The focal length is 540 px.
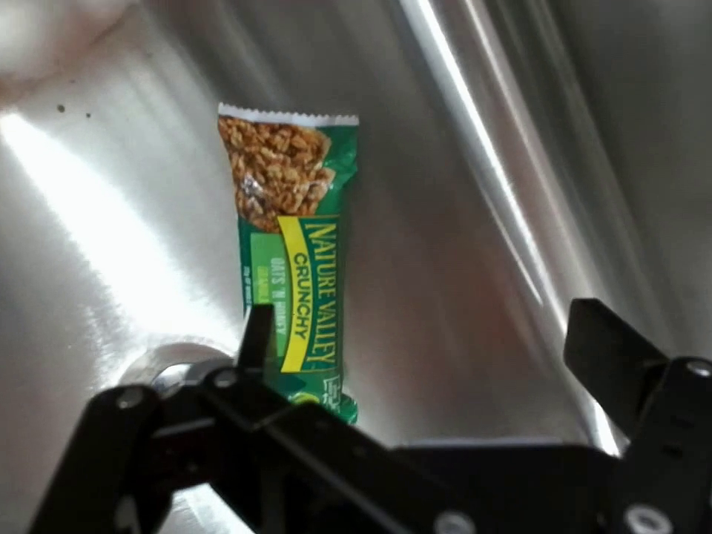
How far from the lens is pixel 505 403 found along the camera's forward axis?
25.4 centimetres

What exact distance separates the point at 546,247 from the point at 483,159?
0.154 feet

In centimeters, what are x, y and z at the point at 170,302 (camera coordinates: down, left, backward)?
(1.5, 8.0, -23.1)

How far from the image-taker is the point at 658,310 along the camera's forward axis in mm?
246

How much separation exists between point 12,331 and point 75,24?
0.432ft

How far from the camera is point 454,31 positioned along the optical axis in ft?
0.668

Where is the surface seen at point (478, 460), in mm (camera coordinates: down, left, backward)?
(33, -21, -95)

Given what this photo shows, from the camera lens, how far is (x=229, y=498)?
0.365 ft

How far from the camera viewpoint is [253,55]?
20.3 cm

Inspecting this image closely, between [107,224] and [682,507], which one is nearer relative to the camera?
[682,507]

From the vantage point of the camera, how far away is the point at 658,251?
0.237 metres

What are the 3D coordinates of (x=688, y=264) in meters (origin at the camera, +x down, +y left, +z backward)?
(-0.001, -0.139, -0.239)

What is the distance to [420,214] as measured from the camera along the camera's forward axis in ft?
0.742

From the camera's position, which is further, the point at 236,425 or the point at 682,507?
the point at 236,425

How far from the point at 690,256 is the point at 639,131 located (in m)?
0.059

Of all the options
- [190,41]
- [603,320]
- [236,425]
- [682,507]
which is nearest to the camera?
[682,507]

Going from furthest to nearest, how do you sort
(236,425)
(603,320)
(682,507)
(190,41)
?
(190,41), (603,320), (236,425), (682,507)

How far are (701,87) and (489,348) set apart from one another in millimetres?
129

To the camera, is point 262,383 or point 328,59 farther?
point 328,59

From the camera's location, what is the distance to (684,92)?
0.703 feet

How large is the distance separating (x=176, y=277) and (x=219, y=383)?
127 millimetres

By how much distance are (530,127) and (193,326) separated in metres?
0.162

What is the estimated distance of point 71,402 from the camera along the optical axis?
24.1 centimetres
